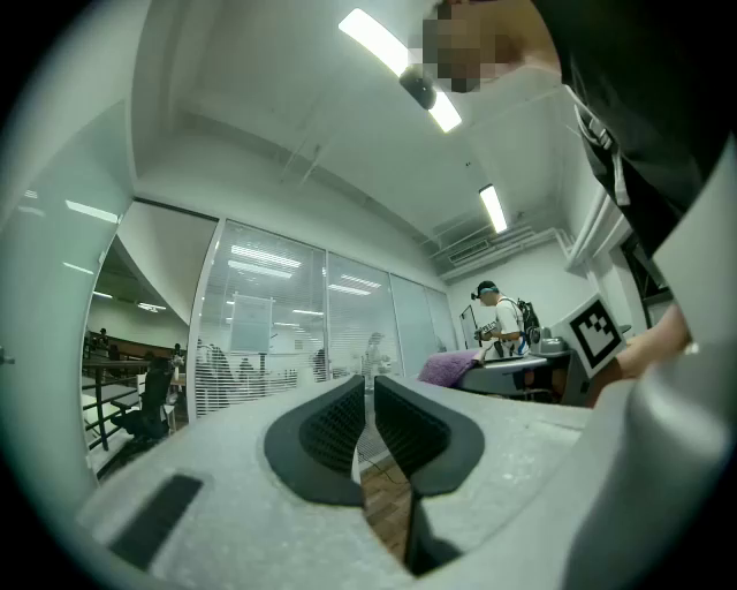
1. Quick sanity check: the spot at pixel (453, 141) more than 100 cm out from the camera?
yes
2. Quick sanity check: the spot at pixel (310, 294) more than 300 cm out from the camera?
no
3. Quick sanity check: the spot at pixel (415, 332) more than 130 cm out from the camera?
yes
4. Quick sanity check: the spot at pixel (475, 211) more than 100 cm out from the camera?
yes
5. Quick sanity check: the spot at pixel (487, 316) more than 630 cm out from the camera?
no
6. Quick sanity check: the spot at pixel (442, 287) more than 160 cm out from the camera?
yes
